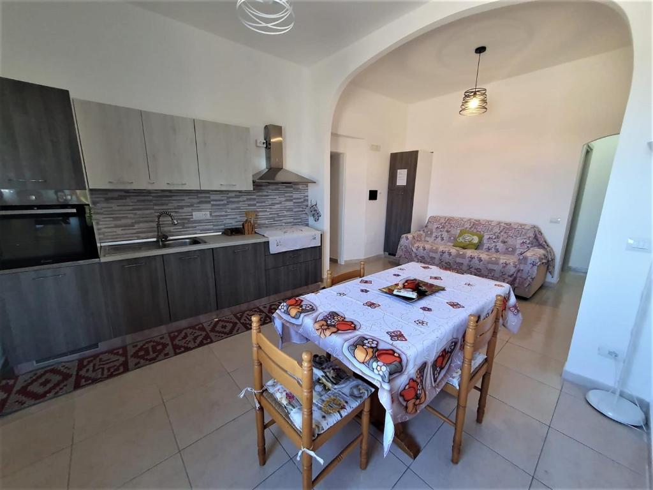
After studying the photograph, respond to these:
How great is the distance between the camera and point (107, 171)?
2.16m

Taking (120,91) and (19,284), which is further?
(120,91)

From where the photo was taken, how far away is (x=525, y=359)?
7.15 feet

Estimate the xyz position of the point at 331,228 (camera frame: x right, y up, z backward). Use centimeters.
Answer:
(11, 34, -511)

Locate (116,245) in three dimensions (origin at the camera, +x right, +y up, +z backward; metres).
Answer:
(-2.03, 0.00, -2.46)

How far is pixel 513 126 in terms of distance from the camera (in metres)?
3.84

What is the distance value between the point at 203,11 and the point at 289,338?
2.97m

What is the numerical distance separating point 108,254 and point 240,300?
1.25 metres

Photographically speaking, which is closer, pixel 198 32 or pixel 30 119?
pixel 30 119

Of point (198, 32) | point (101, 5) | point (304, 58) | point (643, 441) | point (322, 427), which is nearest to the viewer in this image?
point (322, 427)

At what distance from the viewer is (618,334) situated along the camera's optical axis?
174 cm

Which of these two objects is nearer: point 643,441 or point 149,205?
point 643,441

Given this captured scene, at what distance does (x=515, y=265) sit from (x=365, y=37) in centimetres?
324

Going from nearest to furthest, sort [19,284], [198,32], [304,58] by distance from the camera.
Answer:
[19,284] → [198,32] → [304,58]

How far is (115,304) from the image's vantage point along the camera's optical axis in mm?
2156

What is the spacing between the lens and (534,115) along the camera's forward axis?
3.64 meters

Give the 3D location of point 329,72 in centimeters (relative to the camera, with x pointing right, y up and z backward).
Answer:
(4, 216, -319)

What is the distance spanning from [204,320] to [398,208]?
383 cm

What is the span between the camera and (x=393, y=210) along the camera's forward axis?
5047 mm

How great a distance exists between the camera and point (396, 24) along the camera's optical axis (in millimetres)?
2426

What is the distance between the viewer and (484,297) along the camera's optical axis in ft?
5.01

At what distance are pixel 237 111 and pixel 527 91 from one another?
4029mm

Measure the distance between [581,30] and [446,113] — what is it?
197cm
